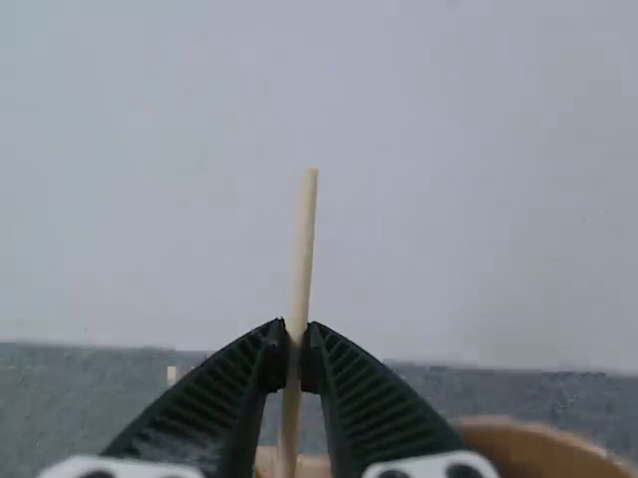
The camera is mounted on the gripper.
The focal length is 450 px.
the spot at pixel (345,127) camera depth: 342 millimeters.
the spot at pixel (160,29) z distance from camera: 325 millimeters.
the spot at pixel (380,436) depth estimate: 84 millimeters.
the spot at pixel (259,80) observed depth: 337 millimeters.
